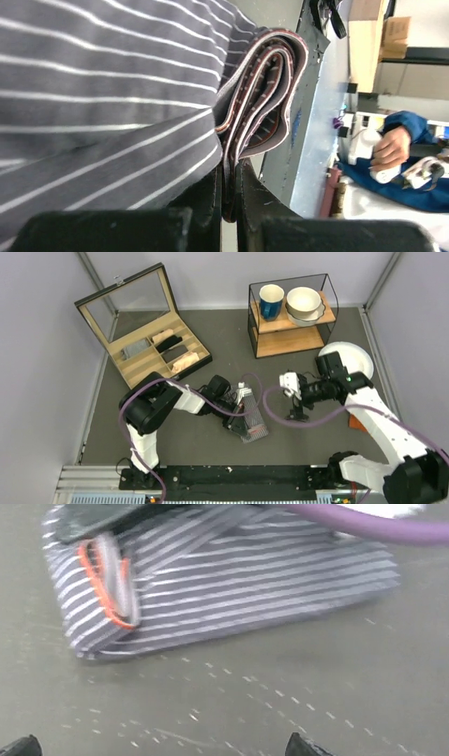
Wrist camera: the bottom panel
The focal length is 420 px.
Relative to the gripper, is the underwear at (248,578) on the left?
No
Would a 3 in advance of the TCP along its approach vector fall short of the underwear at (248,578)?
Yes
